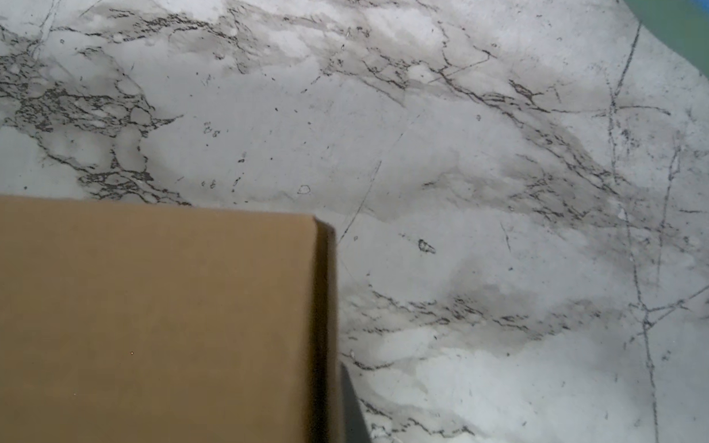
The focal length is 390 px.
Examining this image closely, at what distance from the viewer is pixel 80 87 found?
0.635 ft

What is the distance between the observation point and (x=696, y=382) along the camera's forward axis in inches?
7.51

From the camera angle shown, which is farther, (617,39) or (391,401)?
(617,39)

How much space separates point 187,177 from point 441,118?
0.13m

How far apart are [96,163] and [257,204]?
0.292 ft

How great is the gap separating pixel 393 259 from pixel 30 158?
7.71 inches

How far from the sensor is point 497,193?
0.20 m

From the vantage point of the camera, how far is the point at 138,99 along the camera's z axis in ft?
0.64

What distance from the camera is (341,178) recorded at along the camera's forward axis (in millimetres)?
194

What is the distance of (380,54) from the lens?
0.20m

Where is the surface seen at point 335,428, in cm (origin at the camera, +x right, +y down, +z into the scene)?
(-0.4, 3.5, 7.6)

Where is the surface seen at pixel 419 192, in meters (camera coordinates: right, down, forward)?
(0.031, -0.014, 0.195)

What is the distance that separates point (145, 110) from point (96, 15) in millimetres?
66

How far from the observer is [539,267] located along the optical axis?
193 millimetres

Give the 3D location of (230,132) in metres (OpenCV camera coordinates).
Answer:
(-0.066, -0.044, 0.194)

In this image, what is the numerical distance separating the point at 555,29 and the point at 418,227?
0.414 ft

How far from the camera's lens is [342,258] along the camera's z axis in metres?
0.19

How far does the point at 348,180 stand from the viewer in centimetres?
19.4

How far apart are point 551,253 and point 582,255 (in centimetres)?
1.4
